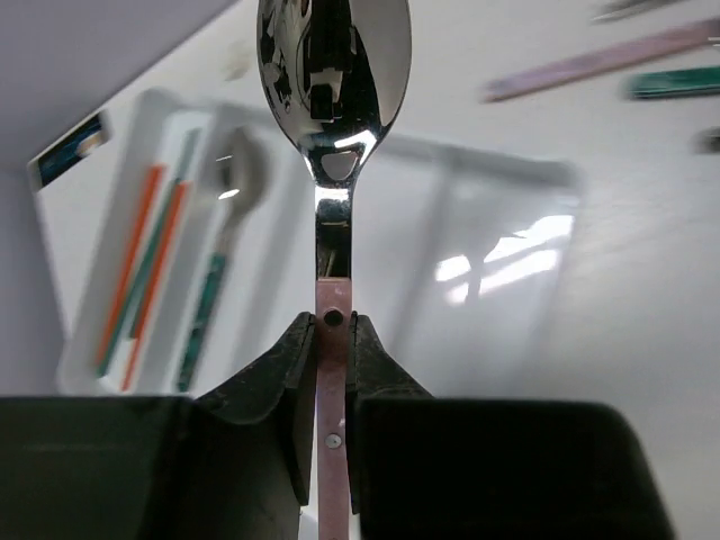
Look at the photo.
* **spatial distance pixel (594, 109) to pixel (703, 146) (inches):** 2
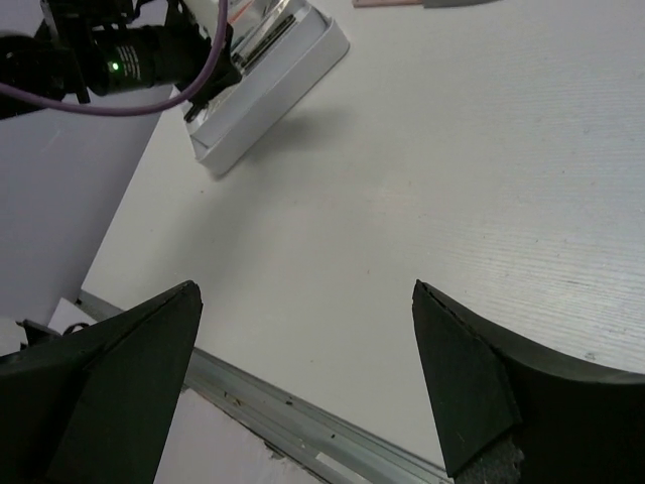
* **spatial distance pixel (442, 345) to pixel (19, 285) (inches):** 32
